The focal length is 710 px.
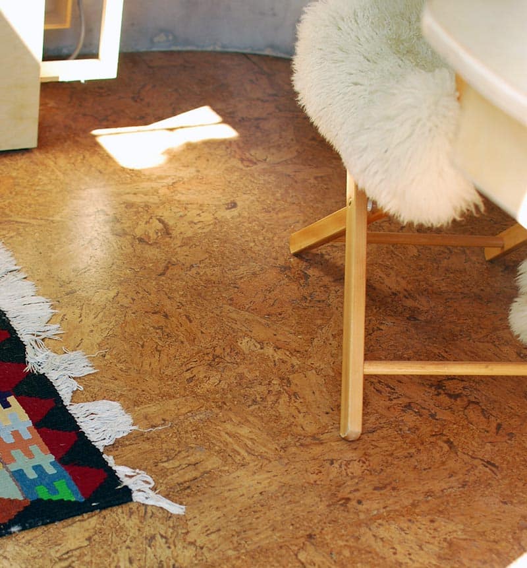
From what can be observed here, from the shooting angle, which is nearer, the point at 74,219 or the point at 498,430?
the point at 498,430

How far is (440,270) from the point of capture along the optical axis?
68.8 inches

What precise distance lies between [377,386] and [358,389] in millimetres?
133

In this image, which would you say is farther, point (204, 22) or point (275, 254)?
point (204, 22)

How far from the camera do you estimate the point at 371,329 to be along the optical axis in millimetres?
1544

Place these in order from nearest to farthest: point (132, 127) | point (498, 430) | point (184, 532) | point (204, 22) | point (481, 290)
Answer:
1. point (184, 532)
2. point (498, 430)
3. point (481, 290)
4. point (132, 127)
5. point (204, 22)

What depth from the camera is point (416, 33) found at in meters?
1.30

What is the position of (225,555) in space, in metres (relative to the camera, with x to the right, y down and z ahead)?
(-0.06, 0.40, 1.05)

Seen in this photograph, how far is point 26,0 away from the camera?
5.59 ft

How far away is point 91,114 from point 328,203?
31.6 inches

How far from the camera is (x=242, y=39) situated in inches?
107

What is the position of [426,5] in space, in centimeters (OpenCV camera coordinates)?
(19, -32, 82)

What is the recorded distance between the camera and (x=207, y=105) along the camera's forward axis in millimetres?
2328

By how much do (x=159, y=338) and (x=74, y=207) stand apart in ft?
1.74

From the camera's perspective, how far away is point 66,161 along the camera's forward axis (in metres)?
1.96

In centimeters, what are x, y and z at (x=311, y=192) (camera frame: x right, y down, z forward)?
(14, -25, 198)

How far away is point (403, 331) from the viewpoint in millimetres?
1550

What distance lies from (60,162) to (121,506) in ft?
3.71

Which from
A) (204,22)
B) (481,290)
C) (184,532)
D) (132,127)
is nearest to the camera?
(184,532)

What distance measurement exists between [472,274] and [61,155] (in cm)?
115

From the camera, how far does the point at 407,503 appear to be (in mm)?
1174

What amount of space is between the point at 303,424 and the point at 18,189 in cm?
100

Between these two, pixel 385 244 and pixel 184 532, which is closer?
pixel 184 532
